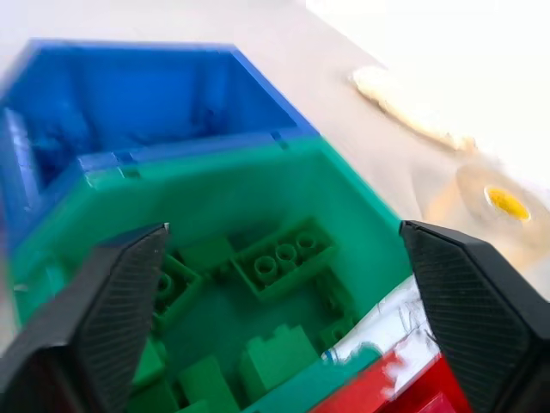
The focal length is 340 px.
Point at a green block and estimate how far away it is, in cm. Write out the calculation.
Position in the image: (271, 360)
Edges: (241, 378), (305, 335)
Size in the image = √((305 - 241)² + (378 - 335)²) = 77 px
Real size ≈ 3.7 cm
Distance = focal length × real size / size in the image = 340 × 3.7 / 77 = 16.3 cm
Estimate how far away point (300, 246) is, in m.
0.205
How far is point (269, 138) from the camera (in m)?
0.192
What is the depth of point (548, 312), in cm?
5.9
